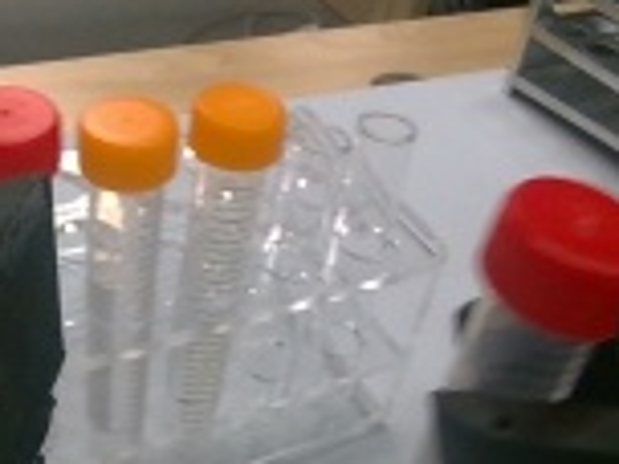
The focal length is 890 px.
* **depth to the surface at x=372, y=441 (m):** 0.282
* **measured distance the surface at x=120, y=14 to the surface at x=319, y=425 (m):** 1.895
* **more remote of the surface at x=584, y=193 and the surface at x=413, y=229:** surface at x=413, y=229
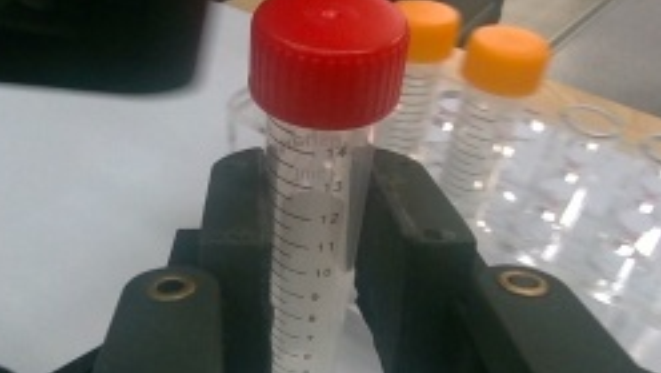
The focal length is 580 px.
* **depth to the surface at x=283, y=163 (m):** 0.079
* **measured distance the surface at x=486, y=214 to the surface at x=305, y=121 (m):** 0.122
* **more remote of the surface at x=422, y=115 and the surface at x=305, y=121:** surface at x=422, y=115
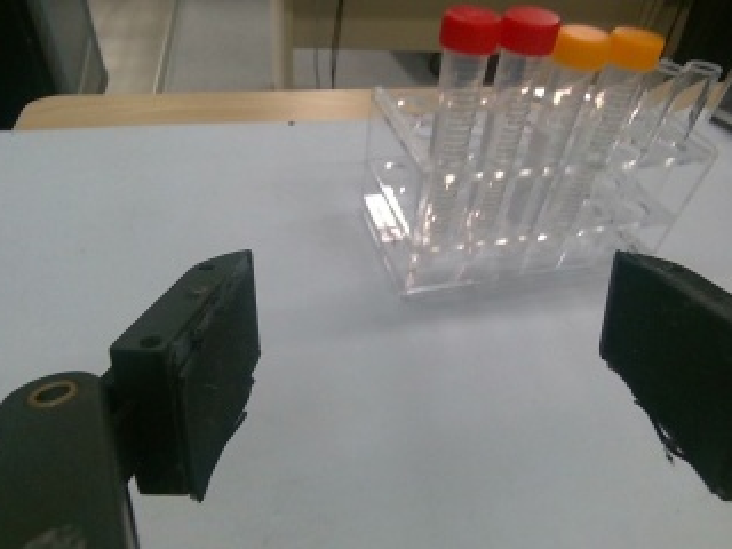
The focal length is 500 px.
* **depth to the surface at x=490, y=145 (m):** 0.218
* **measured distance the surface at x=129, y=177 to the surface at x=412, y=412 (m):** 0.224
* **more remote of the surface at x=186, y=223 and the surface at x=229, y=78:** surface at x=229, y=78
